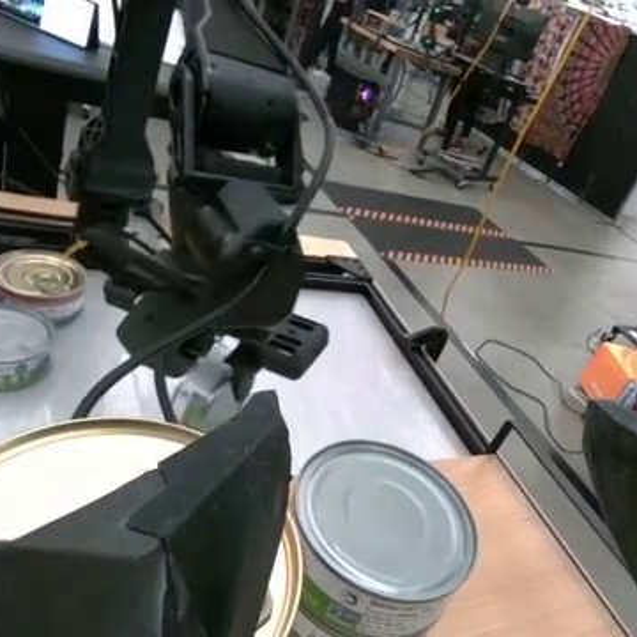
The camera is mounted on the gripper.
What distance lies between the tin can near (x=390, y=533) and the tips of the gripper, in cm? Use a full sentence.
The tin can near (x=390, y=533) sits 15.9 cm from the gripper's fingertips.
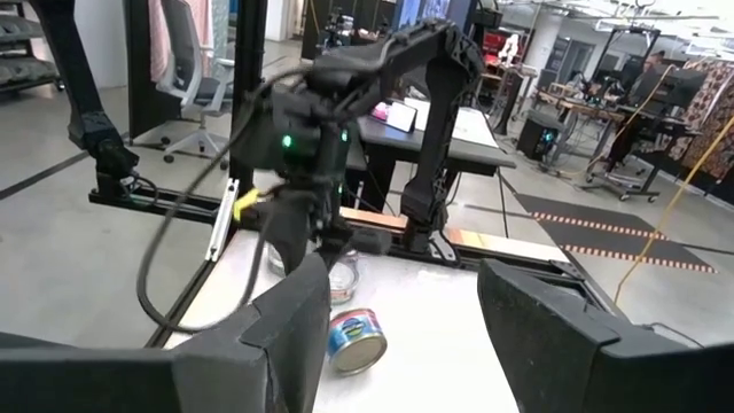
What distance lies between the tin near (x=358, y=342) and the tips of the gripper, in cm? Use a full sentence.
The tin near (x=358, y=342) sits 37.0 cm from the gripper's fingertips.
